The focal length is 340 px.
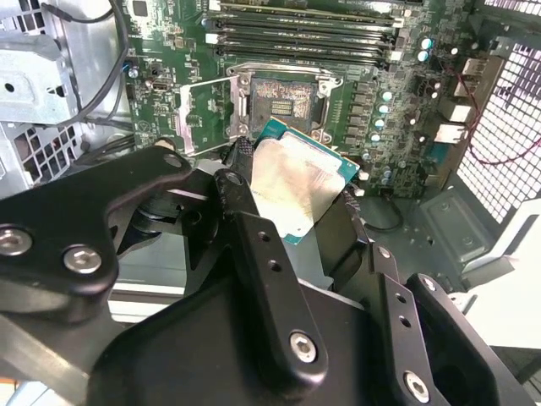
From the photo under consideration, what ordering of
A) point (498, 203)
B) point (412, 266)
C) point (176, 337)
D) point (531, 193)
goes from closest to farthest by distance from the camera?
point (176, 337)
point (531, 193)
point (498, 203)
point (412, 266)

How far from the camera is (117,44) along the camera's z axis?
11.55 inches

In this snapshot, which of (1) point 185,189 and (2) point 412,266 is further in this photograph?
(2) point 412,266

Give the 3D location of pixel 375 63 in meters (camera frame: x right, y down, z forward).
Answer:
(0.091, -0.117, 0.283)

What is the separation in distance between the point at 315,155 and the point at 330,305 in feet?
0.229

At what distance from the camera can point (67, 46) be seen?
294 millimetres

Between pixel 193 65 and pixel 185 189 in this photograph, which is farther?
pixel 193 65

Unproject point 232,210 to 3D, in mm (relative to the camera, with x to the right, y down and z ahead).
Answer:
(-10, 2, 95)

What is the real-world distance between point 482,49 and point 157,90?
0.276 metres

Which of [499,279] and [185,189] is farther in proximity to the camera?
[499,279]

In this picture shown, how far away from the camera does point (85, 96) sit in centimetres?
32.1

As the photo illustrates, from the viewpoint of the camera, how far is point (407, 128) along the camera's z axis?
0.319 meters

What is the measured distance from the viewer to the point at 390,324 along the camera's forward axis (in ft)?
0.262

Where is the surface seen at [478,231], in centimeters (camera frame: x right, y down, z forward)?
(16.1, 2.3, 25.6)

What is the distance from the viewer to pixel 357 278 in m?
0.110

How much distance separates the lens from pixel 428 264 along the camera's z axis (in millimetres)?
283

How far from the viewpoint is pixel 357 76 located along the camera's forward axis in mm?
293

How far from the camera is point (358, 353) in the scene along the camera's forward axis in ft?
0.247

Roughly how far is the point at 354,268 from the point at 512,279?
0.596 ft

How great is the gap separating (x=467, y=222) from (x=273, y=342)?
26.0 cm

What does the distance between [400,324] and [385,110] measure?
0.257 m

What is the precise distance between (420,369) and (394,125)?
28.3cm

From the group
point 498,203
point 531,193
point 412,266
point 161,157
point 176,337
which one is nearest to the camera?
point 176,337
